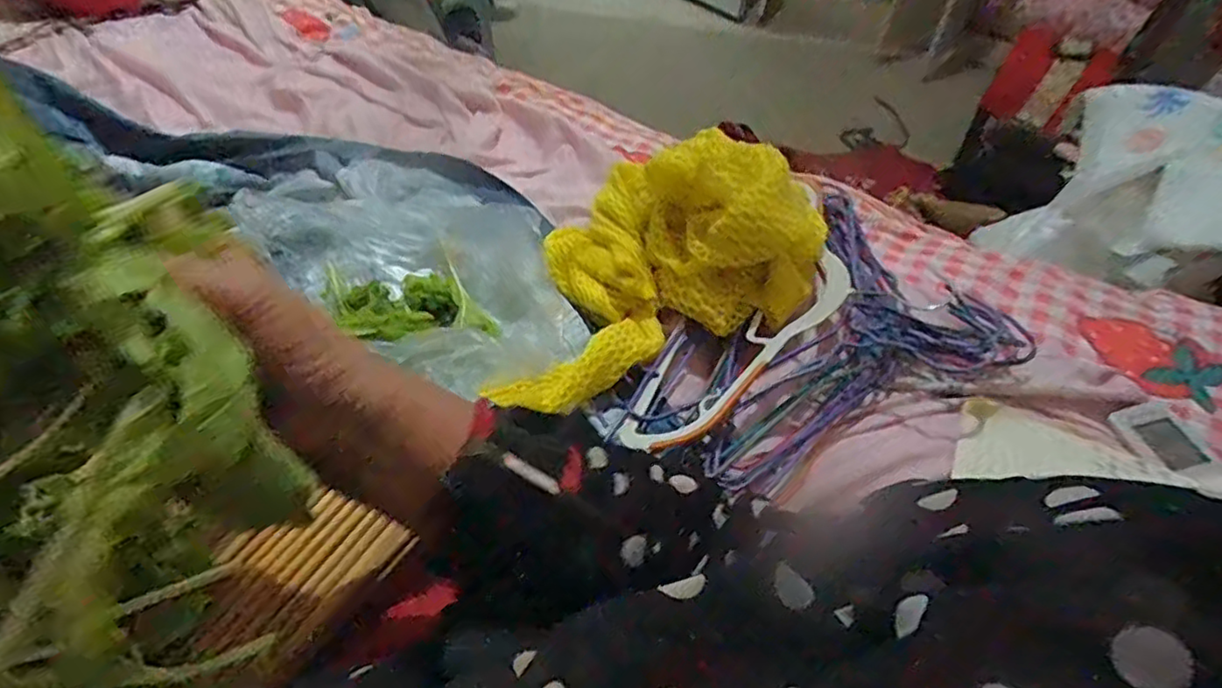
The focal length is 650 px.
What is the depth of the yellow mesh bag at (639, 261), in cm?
53.9
